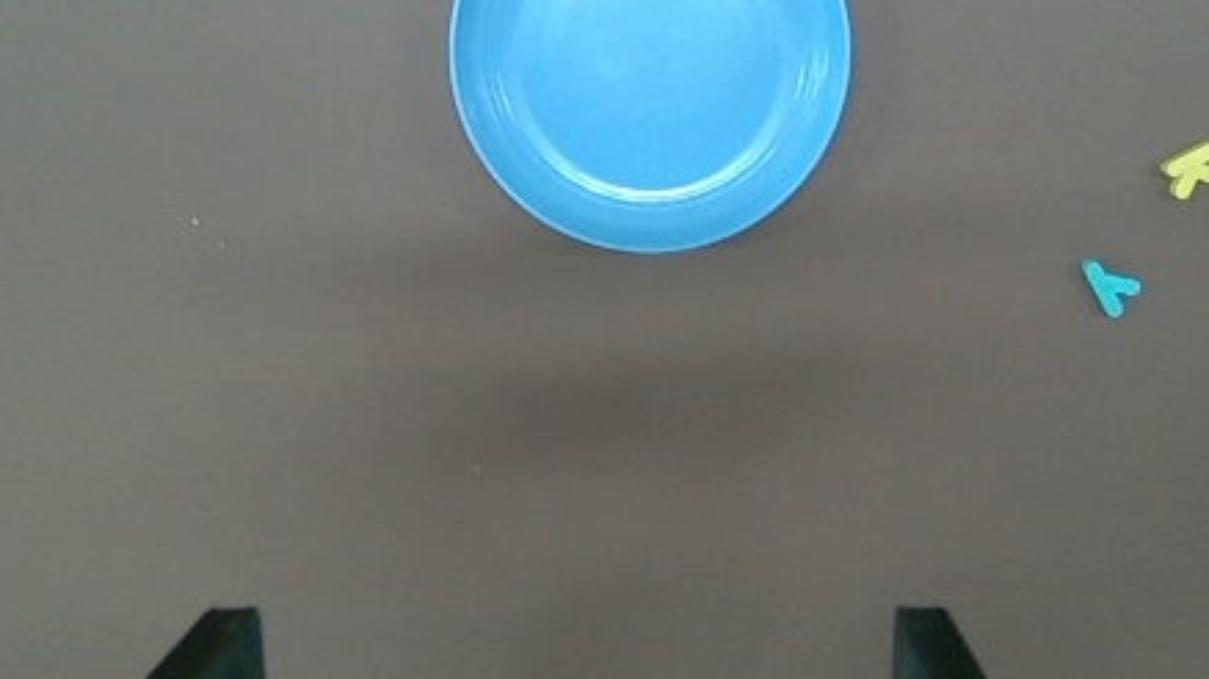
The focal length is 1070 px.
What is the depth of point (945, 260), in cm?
57.3
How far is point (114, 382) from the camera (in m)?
0.581
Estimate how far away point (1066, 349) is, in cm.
58.4
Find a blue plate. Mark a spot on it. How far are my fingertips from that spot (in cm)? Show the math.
Where the fingertips would meet: at (581, 631), depth ≈ 16.4 cm
Blue plate: at (647, 48), depth ≈ 54.2 cm
Forward = object depth − fingertip depth = 54.2 − 16.4 = 37.8 cm
Right of the fingertips ≈ 0.9 cm
Down from the fingertips ≈ -15.3 cm
Total distance = √(forward² + right² + down²) = √(37.8² + 0.9² + (-15.3)²) = 40.8 cm
